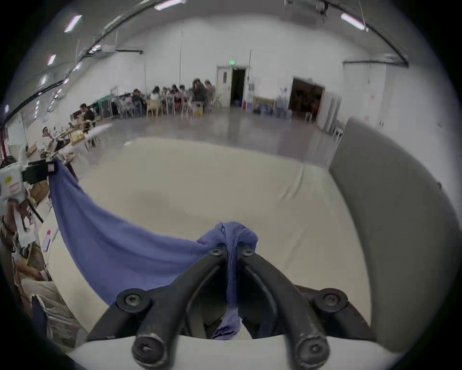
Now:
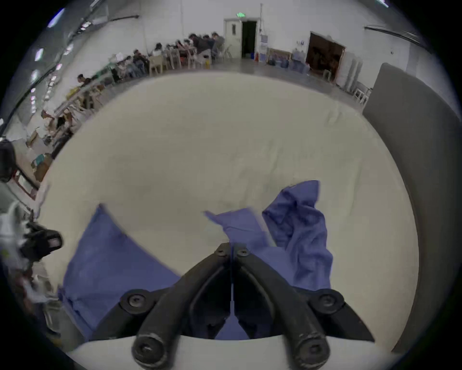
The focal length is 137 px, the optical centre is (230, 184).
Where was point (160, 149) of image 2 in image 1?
[161, 232]
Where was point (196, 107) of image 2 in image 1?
[184, 194]
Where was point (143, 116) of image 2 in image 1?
[144, 194]
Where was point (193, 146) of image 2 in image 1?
[182, 233]
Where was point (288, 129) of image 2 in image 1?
[246, 217]
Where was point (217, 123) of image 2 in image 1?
[197, 214]
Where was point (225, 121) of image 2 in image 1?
[203, 212]
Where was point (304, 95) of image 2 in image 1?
[271, 169]
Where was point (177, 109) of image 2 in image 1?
[170, 194]
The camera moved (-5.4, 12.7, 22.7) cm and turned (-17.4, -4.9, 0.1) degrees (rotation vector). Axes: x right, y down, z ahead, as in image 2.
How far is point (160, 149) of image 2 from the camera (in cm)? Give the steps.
Match in image 1: (161, 232)
Lens distortion: too large to triangulate
Depth ≈ 31.7 cm
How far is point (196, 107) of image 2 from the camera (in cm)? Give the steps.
Match in image 1: (184, 194)
Lens distortion: too large to triangulate
Depth ≈ 43.6 cm
